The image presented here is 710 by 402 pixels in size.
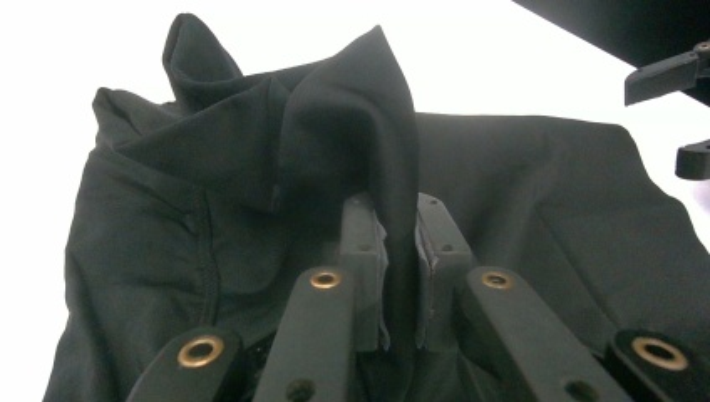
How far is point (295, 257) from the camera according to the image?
169mm

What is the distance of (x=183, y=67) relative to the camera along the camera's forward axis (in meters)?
0.193

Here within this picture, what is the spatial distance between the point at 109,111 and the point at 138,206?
0.057 metres

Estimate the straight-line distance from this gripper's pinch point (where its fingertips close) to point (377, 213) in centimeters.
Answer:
1.7

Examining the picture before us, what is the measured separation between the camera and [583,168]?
0.252 metres

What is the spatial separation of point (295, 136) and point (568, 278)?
0.166 meters

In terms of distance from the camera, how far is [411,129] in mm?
94

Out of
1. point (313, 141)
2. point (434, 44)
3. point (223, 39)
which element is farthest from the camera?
point (434, 44)

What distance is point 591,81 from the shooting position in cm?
32.8

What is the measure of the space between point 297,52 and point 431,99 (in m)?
0.100

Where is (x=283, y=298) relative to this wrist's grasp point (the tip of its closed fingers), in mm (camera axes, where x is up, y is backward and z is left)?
(-36, -48, 41)

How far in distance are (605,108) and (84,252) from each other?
0.375 m

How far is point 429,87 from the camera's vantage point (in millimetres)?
265

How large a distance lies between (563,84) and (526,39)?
65mm

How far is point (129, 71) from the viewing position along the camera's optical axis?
0.222 meters

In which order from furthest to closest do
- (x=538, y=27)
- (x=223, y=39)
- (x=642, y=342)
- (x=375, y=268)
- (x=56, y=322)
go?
(x=538, y=27) → (x=223, y=39) → (x=56, y=322) → (x=375, y=268) → (x=642, y=342)

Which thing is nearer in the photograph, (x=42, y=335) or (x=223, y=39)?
(x=42, y=335)

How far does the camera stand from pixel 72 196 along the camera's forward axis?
0.172 m

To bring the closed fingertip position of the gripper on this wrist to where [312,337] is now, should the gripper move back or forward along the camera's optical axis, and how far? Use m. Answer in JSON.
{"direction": "back", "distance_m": 0.057}

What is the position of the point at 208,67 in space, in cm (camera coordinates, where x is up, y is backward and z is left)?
(7.4, -20.1, 8.2)

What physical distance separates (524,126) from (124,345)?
0.268 meters

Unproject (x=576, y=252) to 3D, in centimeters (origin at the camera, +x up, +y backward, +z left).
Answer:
(-2.9, -20.6, -12.6)

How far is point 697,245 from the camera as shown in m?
0.231

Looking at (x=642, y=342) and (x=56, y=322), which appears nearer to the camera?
(x=642, y=342)

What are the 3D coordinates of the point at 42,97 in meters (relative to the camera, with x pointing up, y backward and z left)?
(0.057, -0.198, 0.172)

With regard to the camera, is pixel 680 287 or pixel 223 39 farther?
pixel 223 39

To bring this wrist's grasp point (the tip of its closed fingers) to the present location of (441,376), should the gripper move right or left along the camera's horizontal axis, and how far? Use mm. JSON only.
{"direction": "right", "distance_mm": 25}
